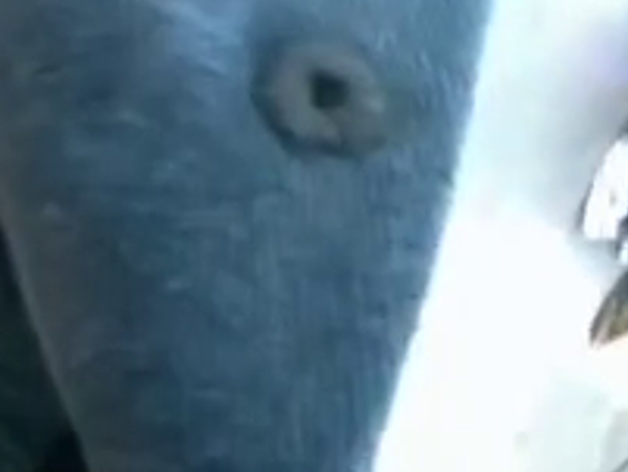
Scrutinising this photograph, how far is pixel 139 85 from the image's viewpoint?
0.078 meters

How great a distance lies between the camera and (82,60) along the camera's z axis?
0.078m

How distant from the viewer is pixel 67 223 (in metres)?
0.077

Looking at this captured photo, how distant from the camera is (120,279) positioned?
0.076 metres

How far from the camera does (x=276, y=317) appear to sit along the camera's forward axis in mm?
78

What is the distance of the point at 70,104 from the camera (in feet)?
0.254

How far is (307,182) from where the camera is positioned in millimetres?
81

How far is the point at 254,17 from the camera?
83 mm
